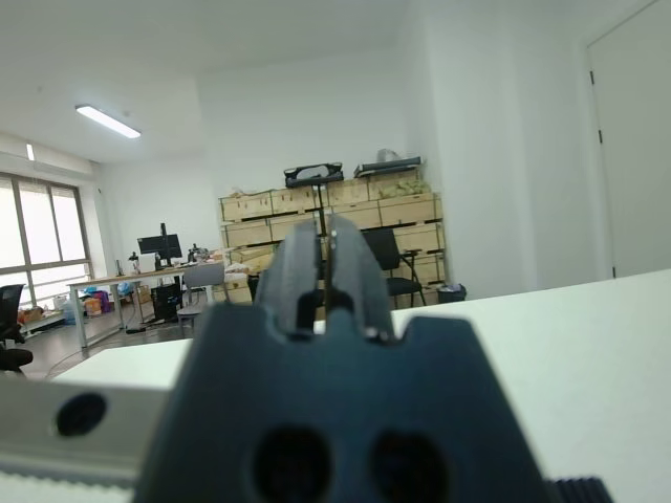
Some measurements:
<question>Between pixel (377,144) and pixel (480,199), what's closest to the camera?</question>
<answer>pixel (480,199)</answer>
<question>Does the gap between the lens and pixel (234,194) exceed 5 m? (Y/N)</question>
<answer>N</answer>
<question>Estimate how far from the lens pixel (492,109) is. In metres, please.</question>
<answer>around 2.89 m</answer>
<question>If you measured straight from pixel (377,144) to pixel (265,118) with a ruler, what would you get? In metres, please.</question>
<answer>around 1.34 m</answer>
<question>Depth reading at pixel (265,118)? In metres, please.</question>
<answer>around 3.63 m</answer>
